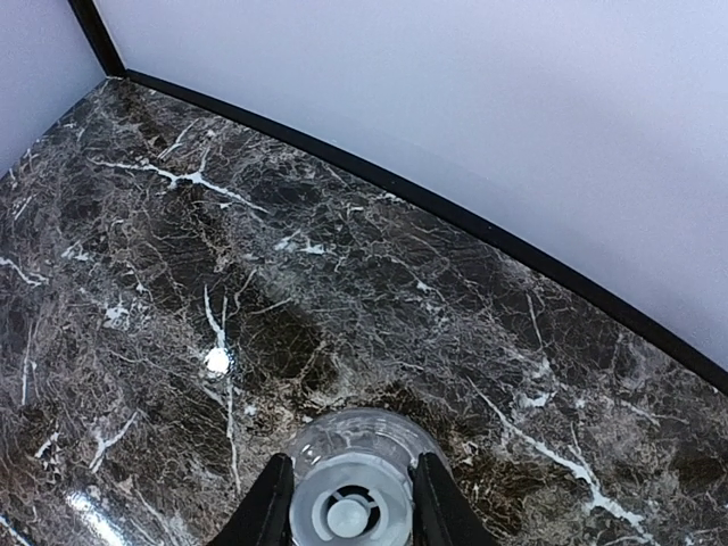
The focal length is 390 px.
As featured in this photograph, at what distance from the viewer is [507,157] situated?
281 mm

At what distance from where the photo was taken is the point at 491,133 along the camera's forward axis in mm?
273

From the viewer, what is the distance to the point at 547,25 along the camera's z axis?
0.591 ft

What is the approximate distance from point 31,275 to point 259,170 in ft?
0.953

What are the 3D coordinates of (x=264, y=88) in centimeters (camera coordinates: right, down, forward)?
(-9.8, -20.5, 39.0)

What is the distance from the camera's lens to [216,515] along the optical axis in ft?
0.765

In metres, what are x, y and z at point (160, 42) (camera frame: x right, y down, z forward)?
(-0.262, -0.315, 0.423)

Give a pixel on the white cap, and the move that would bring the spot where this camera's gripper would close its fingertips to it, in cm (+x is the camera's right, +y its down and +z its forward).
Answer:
(347,514), offset (-0.2, 0.5, -1.2)

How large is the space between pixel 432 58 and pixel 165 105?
0.368 m

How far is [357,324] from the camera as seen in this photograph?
298 millimetres

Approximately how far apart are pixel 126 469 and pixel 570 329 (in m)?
0.377

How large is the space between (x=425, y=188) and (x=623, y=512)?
340 millimetres

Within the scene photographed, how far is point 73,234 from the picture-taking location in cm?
35.5

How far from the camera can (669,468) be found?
22.3 cm

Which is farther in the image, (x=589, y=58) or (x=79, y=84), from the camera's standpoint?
(x=79, y=84)

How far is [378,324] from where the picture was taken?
0.297 meters

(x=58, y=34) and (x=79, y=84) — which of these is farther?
(x=79, y=84)

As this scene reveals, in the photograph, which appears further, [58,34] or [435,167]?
[58,34]
